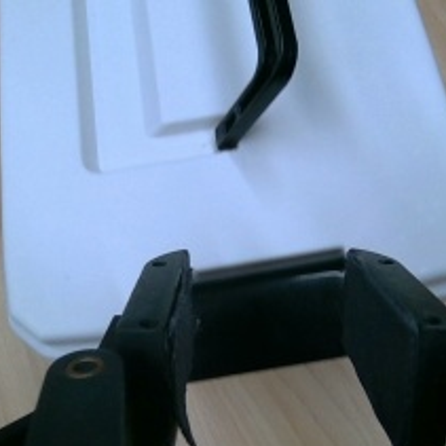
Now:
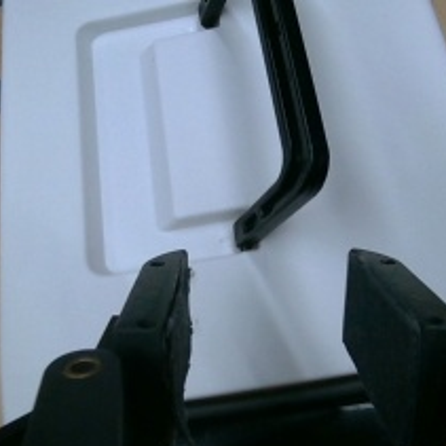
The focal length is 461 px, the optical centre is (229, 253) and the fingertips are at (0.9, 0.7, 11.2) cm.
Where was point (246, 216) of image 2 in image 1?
[226, 118]
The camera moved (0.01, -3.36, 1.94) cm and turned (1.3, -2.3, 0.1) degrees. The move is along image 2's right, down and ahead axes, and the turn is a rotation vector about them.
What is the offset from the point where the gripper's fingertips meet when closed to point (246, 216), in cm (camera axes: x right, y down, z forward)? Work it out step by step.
In image 1: (226, 118)
Lens distortion: small
Without the rotation = (226, 118) rotated by (-1.3, 2.3, -0.1) degrees = (244, 129)
Parallax in y = 129 - 216 = -87 px
Pixels from centre = 129 - 253 = -124 px
Depth = (focal length * move down - pixels from centre * move ahead) / parallax = (461 * (-3.36) - (-124) * 1.94) / (-87) = (-1548.96 - (-240.56)) / (-87) = -1308.4 / (-87) = 15.0 cm
Right of the camera = (x - centre x) * depth / focal length = (246 - 229) * 15.0 / 461 = 0.6 cm
Down from the camera = (y - centre y) * depth / focal length = (216 - 253) * 15.0 / 461 = -1.2 cm
Offset = (right, down, depth) - fingertips = (0.6, -1.2, 15.0) - (0.9, 0.7, 11.2) = (-0.3, -1.9, 3.8) cm
Would the fingertips close on that exact spot? no
